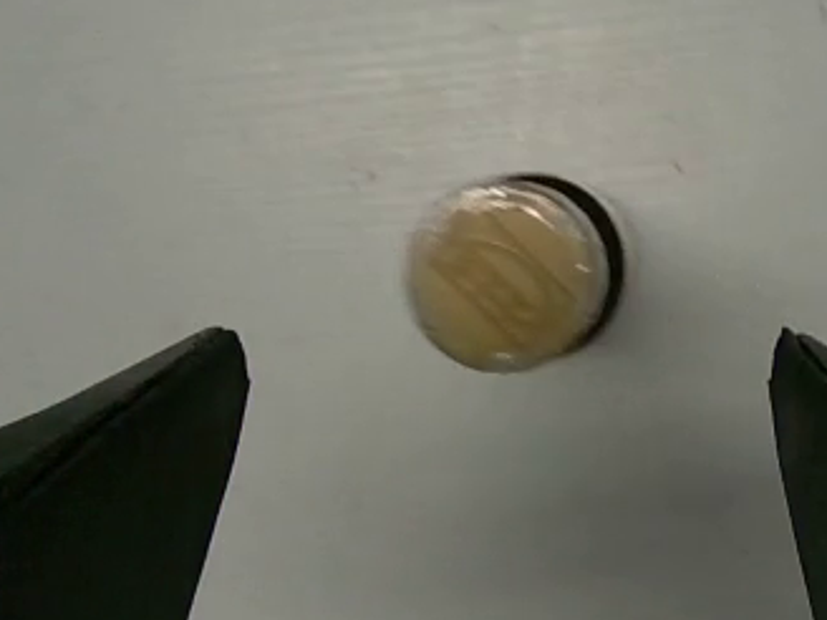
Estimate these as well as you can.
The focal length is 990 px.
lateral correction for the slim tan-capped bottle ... 0.1 cm right
